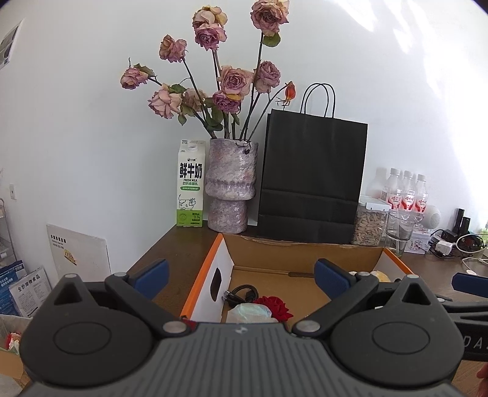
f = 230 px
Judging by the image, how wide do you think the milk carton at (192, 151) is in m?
about 0.069 m

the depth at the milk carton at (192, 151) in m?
about 0.572 m

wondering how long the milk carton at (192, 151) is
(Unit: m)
about 0.231 m

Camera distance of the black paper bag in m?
about 0.533 m

